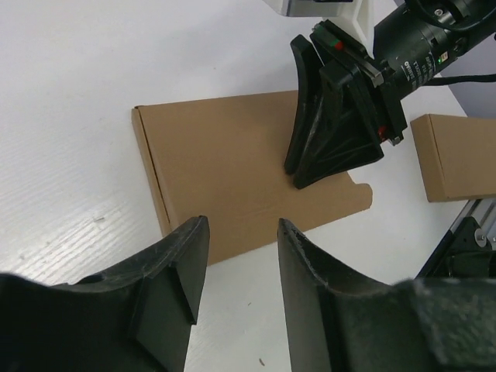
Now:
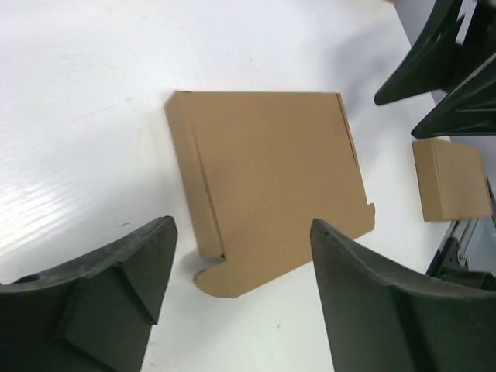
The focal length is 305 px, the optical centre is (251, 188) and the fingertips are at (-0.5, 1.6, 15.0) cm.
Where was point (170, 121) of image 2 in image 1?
[135, 131]
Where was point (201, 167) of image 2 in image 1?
[153, 165]
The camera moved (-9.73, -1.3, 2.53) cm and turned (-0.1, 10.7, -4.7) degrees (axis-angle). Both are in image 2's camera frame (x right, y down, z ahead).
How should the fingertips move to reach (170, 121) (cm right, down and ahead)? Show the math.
Match in image 1: (135, 131)
Lens distortion: small
Without the rotation = (135, 131) rotated by (0.1, -10.7, 4.7) degrees = (70, 112)
Parallax in x = 70 - 170 = -100 px
Pixels from centre = 70 - 251 = -181 px
Depth = (focal length * move right - pixels from centre * move ahead) / parallax = (305 * (-9.73) - (-181) * 2.53) / (-100) = (-2967.65 - (-457.93)) / (-100) = -2509.72 / (-100) = 25.1 cm
Right of the camera = (x - centre x) * depth / focal length = (170 - 251) * 25.1 / 305 = -6.7 cm
Down from the camera = (y - centre y) * depth / focal length = (121 - 188) * 25.1 / 305 = -5.5 cm
Offset = (right, down, depth) - fingertips = (-6.7, -5.5, 25.1) - (-0.5, 1.6, 15.0) = (-6.2, -7.1, 10.1) cm
If I closed now, would that point be between the fingertips? no
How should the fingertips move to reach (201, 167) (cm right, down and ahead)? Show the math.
Match in image 1: (153, 165)
Lens distortion: small
Without the rotation = (153, 165) rotated by (0.1, -10.7, 4.7) degrees = (88, 151)
Parallax in x = 88 - 201 = -113 px
Pixels from centre = 88 - 251 = -163 px
Depth = (focal length * move right - pixels from centre * move ahead) / parallax = (305 * (-9.73) - (-163) * 2.53) / (-113) = (-2967.65 - (-412.39)) / (-113) = -2555.26 / (-113) = 22.6 cm
Right of the camera = (x - centre x) * depth / focal length = (201 - 251) * 22.6 / 305 = -3.7 cm
Down from the camera = (y - centre y) * depth / focal length = (167 - 188) * 22.6 / 305 = -1.6 cm
Offset = (right, down, depth) - fingertips = (-3.7, -1.6, 22.6) - (-0.5, 1.6, 15.0) = (-3.2, -3.2, 7.6) cm
If I closed now, would that point be between the fingertips? no
